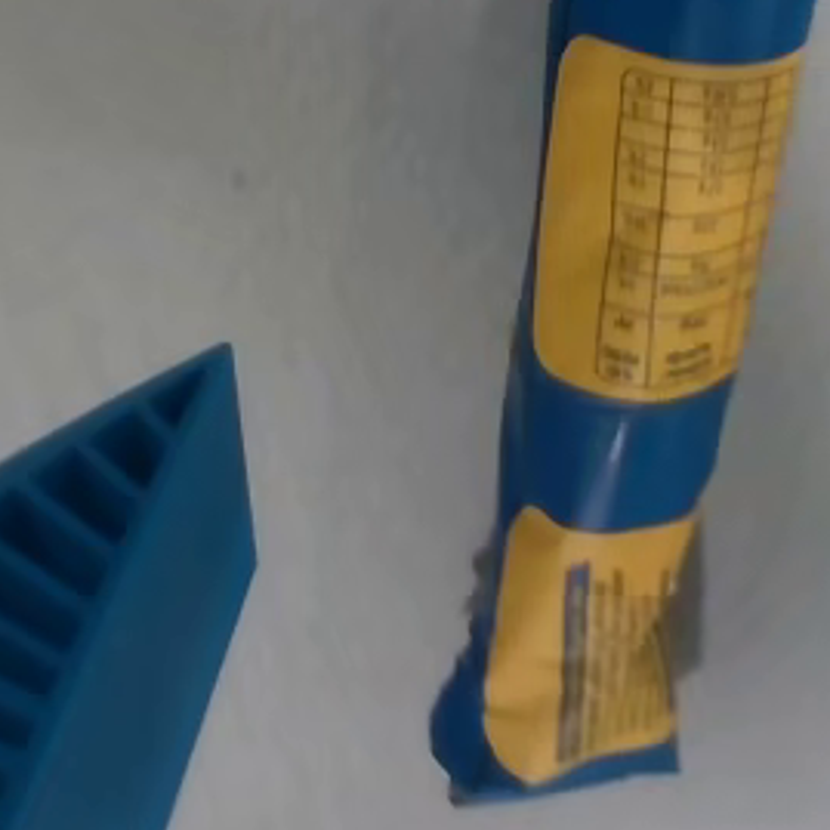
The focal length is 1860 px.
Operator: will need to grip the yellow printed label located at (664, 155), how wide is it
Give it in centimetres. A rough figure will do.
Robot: approximately 3 centimetres
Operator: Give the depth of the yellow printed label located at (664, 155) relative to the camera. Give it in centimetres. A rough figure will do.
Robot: approximately 24 centimetres
